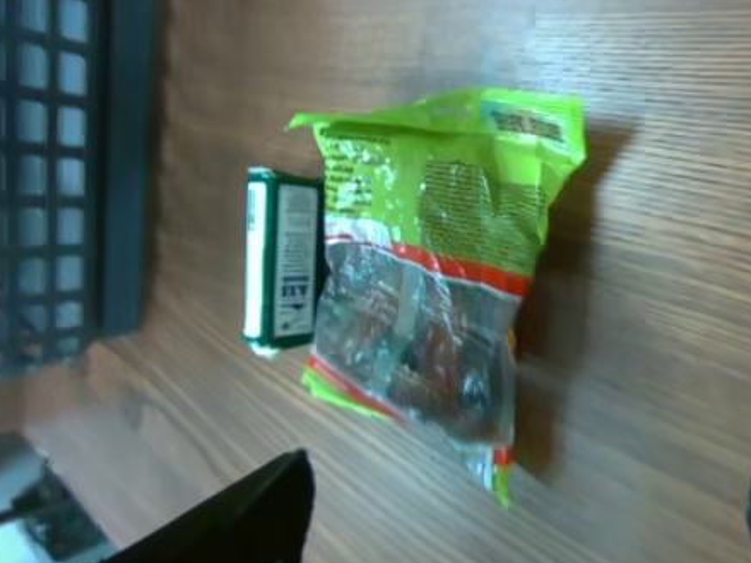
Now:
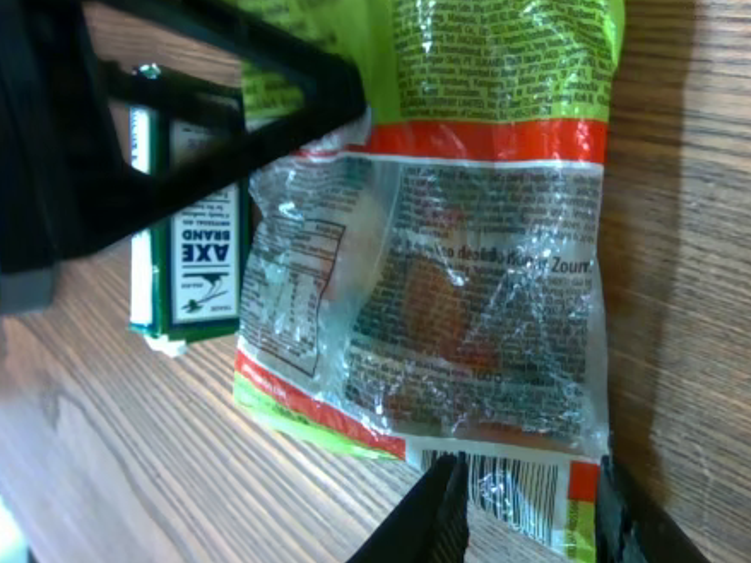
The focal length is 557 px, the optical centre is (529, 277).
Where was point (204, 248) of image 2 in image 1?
[293, 288]
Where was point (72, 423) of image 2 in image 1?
[155, 424]
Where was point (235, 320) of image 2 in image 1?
[310, 335]
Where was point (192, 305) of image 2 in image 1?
[285, 325]
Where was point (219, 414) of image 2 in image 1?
[289, 404]
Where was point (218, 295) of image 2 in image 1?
[300, 318]
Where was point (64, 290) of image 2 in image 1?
[151, 319]
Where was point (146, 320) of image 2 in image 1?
[255, 335]
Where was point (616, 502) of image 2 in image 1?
on the gripper
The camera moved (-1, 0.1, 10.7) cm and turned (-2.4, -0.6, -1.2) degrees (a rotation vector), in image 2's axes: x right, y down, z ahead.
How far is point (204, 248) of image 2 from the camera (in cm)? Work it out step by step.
Same point in image 1: (293, 288)
Lens distortion: small
With the camera's turn undone = (293, 288) rotated by (2.4, 0.6, 1.2) degrees = (300, 260)
Parallax in x = 300 - 204 = 96 px
Pixels from centre = 300 - 529 = -229 px
Depth = (focal length · move right - pixels from centre · move ahead) / parallax = (557 · (-1) - (-229) · 10.7) / 96 = (-557 - (-2450.3)) / 96 = 1893.3 / 96 = 19.7 cm
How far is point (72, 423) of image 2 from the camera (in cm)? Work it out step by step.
Same point in image 1: (155, 424)
Lens distortion: small
With the camera's turn undone = (155, 424) rotated by (2.4, 0.6, 1.2) degrees = (164, 391)
Parallax in x = 164 - 72 = 92 px
Pixels from centre = 164 - 529 = -365 px
Depth = (focal length · move right - pixels from centre · move ahead) / parallax = (557 · (-1) - (-365) · 10.7) / 92 = (-557 - (-3905.5)) / 92 = 3348.5 / 92 = 36.4 cm
